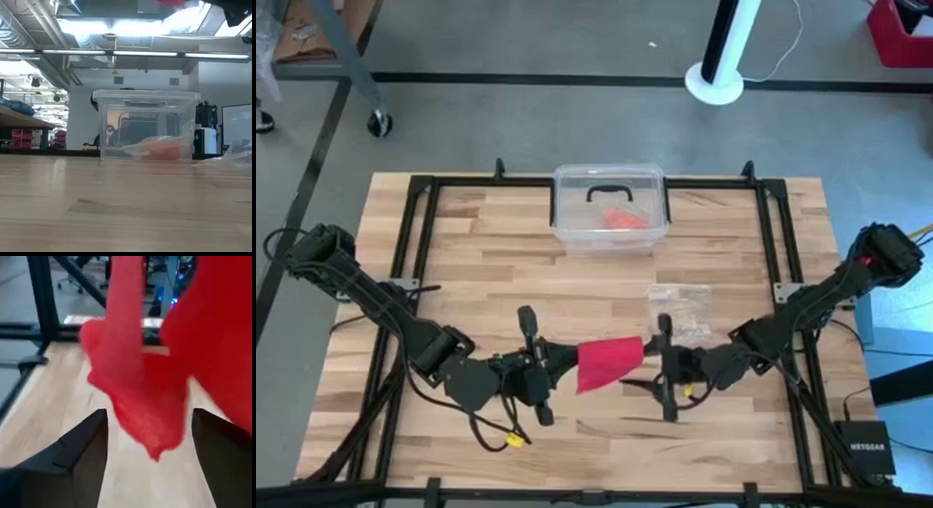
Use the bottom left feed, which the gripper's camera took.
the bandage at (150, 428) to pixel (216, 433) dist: 3.6 centimetres
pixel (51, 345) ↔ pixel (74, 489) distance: 56.6 centimetres
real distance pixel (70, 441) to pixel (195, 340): 5.8 centimetres
